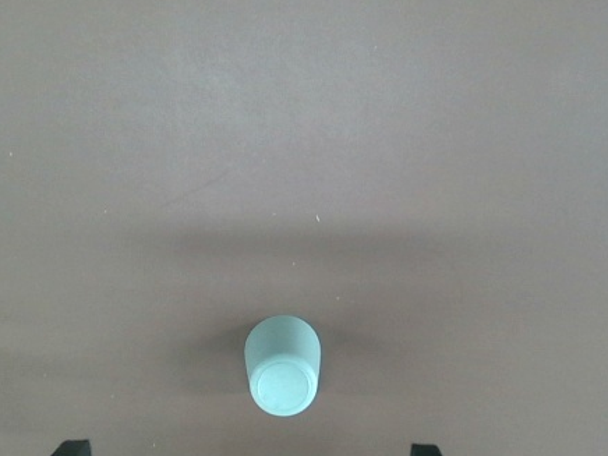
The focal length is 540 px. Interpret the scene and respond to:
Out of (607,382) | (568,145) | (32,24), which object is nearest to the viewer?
(32,24)

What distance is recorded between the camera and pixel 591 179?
516 mm

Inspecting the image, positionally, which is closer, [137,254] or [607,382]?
[137,254]

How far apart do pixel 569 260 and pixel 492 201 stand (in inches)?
3.85

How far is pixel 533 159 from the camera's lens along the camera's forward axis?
51.1 cm

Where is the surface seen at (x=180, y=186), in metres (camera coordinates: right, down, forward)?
(-0.114, -0.038, 0.499)

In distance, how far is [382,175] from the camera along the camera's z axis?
0.506 meters

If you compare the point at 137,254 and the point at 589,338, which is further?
the point at 589,338

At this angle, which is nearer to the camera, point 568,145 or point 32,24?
point 32,24

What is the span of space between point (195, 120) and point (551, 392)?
0.442 m

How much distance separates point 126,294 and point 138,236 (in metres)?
0.059

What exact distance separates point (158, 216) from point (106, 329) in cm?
12.3

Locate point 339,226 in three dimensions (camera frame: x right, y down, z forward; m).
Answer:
(0.033, -0.001, 0.511)

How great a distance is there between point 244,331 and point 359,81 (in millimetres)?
256

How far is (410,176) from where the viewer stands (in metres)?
0.507

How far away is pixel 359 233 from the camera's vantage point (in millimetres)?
512

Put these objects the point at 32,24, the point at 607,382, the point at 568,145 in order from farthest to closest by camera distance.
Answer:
the point at 607,382 > the point at 568,145 > the point at 32,24

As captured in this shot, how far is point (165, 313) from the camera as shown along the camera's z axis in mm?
514

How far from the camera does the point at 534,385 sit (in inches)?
21.32

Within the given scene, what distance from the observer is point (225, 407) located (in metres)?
0.530

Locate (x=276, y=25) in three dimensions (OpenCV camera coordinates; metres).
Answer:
(-0.024, -0.177, 0.484)

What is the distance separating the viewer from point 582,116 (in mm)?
508

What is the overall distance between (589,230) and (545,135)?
102 mm
